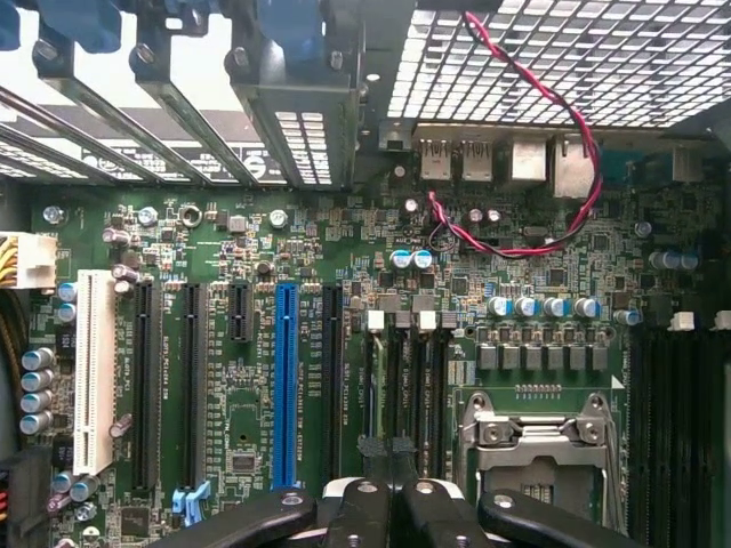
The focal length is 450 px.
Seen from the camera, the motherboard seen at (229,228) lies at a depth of 8.1 inches.
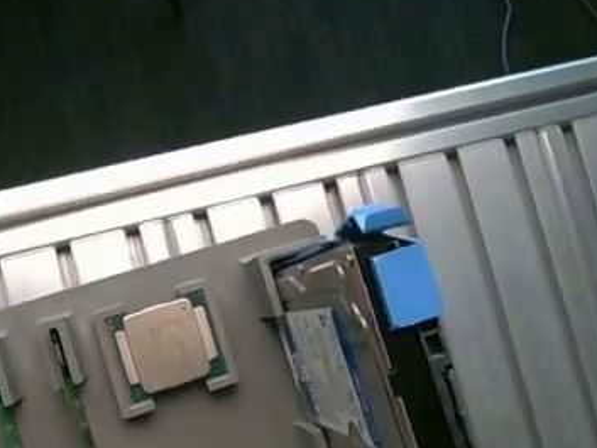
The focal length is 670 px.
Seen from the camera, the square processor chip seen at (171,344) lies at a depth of 13.5 inches.
